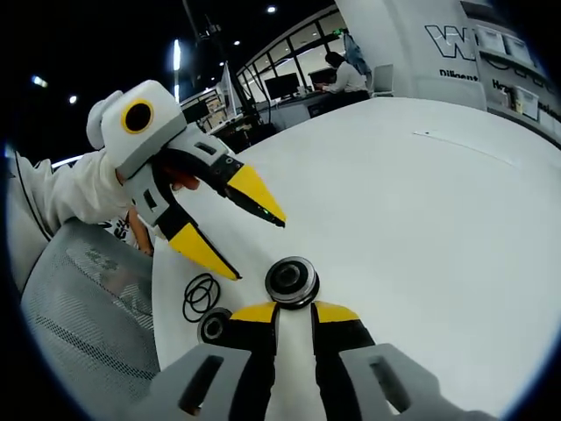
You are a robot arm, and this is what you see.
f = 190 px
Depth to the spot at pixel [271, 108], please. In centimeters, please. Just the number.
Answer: 233.1
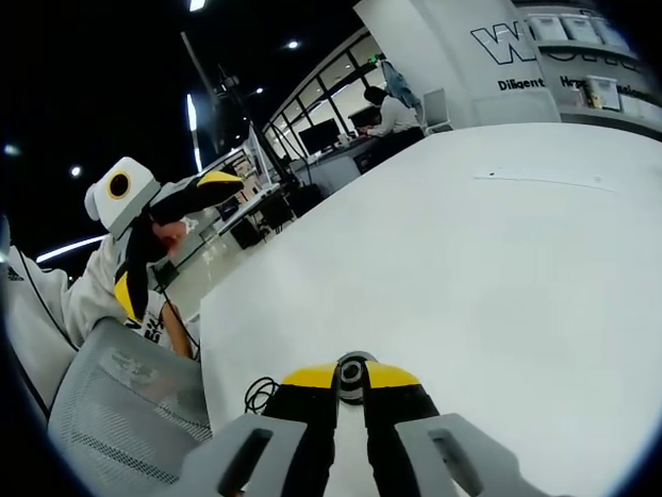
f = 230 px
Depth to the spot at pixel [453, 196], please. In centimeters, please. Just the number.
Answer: 33.4
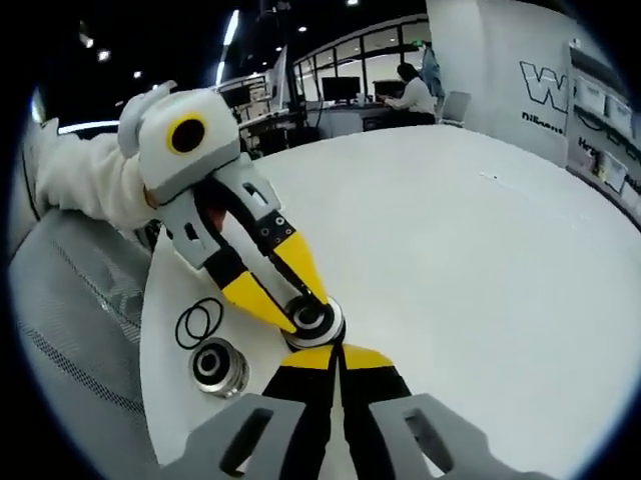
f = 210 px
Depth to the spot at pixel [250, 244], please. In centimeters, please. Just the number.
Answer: 22.8
